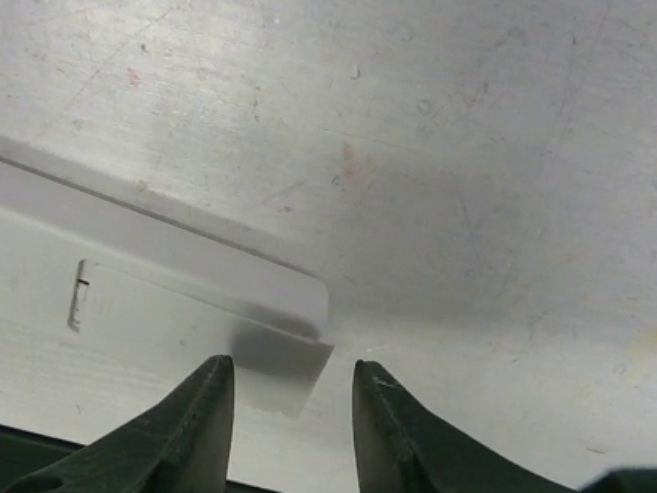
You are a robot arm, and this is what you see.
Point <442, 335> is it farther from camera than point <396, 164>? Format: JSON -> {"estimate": true}
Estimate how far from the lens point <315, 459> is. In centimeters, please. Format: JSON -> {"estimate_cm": 20.4}
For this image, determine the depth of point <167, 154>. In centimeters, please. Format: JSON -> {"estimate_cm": 15.2}
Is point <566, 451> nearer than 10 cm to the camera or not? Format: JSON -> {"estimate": false}
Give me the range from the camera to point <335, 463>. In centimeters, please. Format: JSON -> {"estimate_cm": 20.5}
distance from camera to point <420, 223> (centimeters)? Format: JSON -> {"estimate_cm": 15.7}
